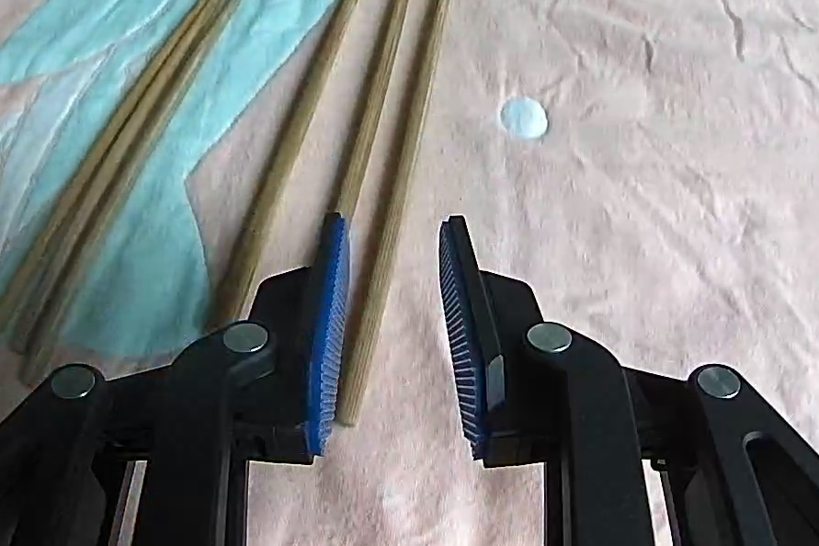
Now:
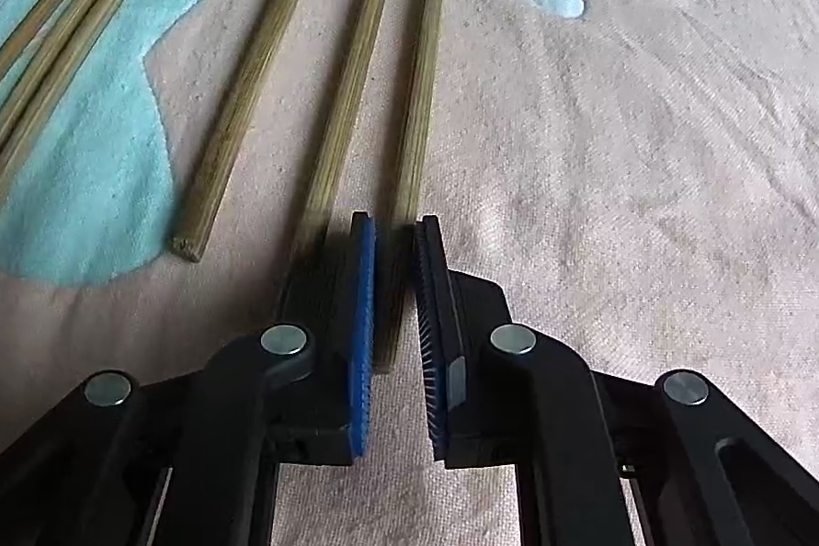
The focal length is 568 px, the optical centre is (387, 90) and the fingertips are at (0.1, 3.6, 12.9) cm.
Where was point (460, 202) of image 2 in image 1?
[423, 305]
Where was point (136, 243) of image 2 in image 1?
[182, 329]
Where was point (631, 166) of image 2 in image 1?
[568, 270]
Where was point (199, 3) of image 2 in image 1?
[227, 133]
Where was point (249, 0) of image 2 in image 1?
[267, 131]
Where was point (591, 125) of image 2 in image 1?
[538, 235]
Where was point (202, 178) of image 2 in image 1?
[230, 282]
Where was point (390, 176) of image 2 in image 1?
[365, 284]
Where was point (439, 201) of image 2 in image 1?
[407, 302]
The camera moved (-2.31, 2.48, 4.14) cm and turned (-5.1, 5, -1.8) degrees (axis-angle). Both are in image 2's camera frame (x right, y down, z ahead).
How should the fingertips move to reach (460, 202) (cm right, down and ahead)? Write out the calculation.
In image 1: (423, 305)
Lens distortion: small
Corrected for the turn = (423, 305) rotated by (5.1, -5, 1.8) degrees = (367, 249)
Shift in x = 367 - 460 = -93 px
Pixels from centre = 367 - 387 = -20 px
Depth = (focal length × move right - pixels from centre × move ahead) / shift = (568 × (-2.31) - (-20) × 4.14) / (-93) = (-1312.08 - (-82.8)) / (-93) = -1229.28 / (-93) = 13.2 cm
Right of the camera = (x - centre x) × depth / focal length = (460 - 387) × 13.2 / 568 = 1.7 cm
Down from the camera = (y - centre y) × depth / focal length = (202 - 90) × 13.2 / 568 = 2.6 cm
From the fingertips = (right, down, depth) - fingertips = (1.7, 2.6, 13.2) - (0.1, 3.6, 12.9) = (1.6, -1.0, 0.3) cm
Would the fingertips close on that exact spot? maybe
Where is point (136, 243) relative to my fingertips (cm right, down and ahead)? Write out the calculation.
In image 1: (182, 329)
Lens distortion: too large to triangulate
Depth by eye ≈ 12.8 cm
Right of the camera ≈ -6.2 cm
Down from the camera ≈ 3.8 cm
From the fingertips = (right, down, depth) - fingertips = (-6.2, 3.8, 12.8) - (0.1, 3.6, 12.9) = (-6.3, 0.2, -0.1) cm
Would the fingertips close on that exact spot? no
